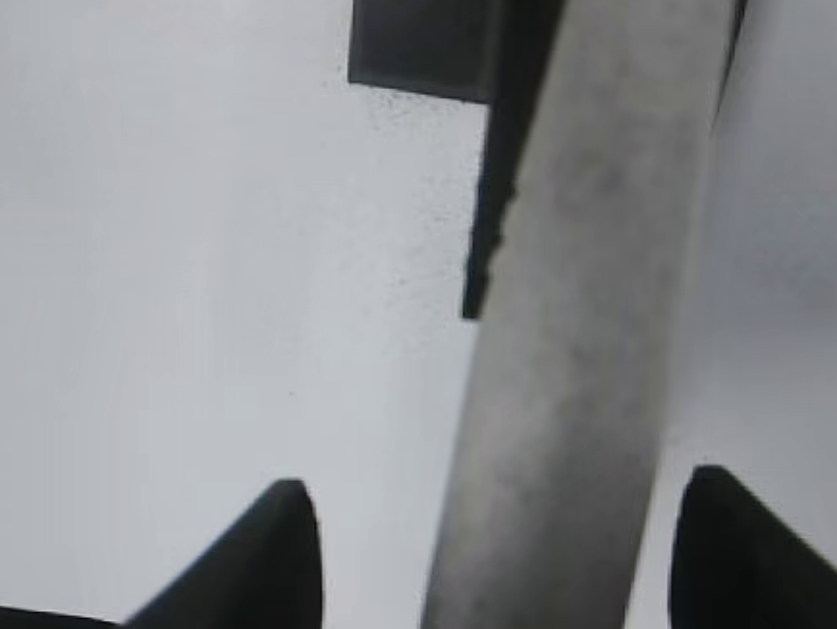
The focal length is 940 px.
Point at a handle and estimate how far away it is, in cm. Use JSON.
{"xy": [564, 411], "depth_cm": 7.4}
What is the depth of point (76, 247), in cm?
22.0
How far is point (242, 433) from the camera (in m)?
0.242
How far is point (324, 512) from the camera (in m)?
0.253
